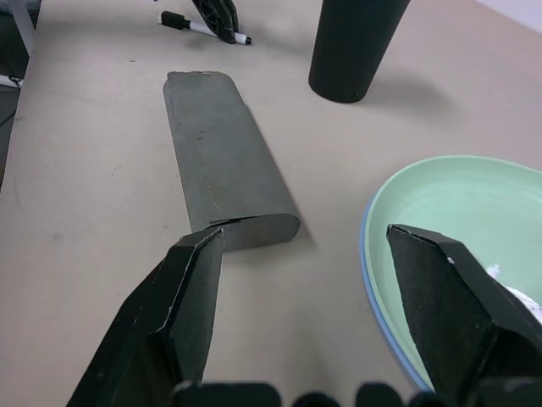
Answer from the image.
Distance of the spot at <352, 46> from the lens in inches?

The spot at <352, 46> sits about 10.5 inches away.

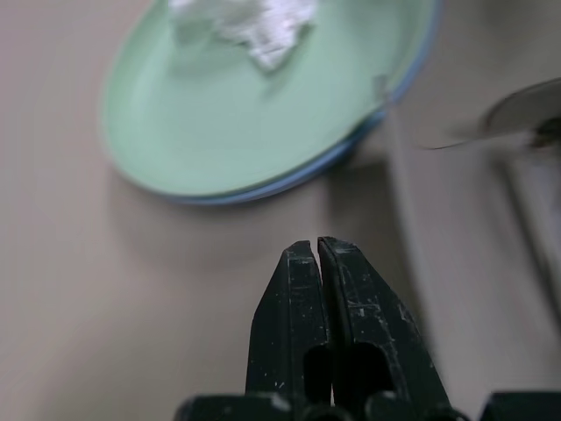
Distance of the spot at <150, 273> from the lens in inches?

The spot at <150, 273> sits about 7.1 inches away.

